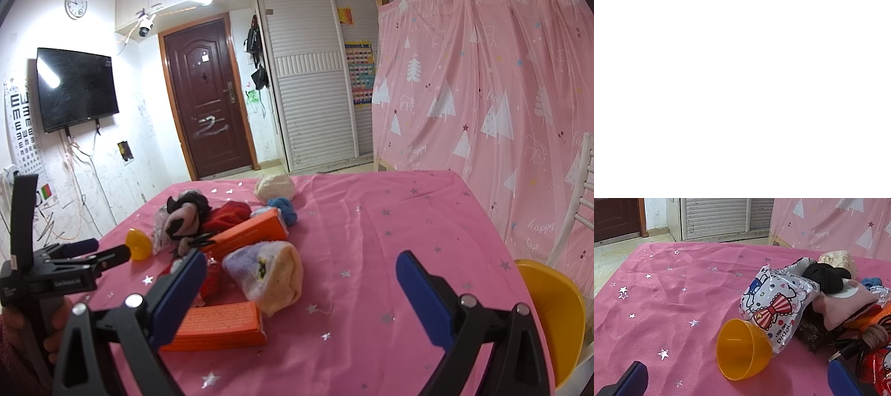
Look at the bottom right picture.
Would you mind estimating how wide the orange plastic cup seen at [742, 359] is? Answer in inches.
The width across the orange plastic cup seen at [742, 359] works out to 1.6 inches.
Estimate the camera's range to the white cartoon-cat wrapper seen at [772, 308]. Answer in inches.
Looking through the camera, the white cartoon-cat wrapper seen at [772, 308] is about 6.4 inches away.
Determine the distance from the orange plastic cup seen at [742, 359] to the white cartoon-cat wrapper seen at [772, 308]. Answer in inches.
A string stretched from the orange plastic cup seen at [742, 359] to the white cartoon-cat wrapper seen at [772, 308] would measure 1.8 inches.
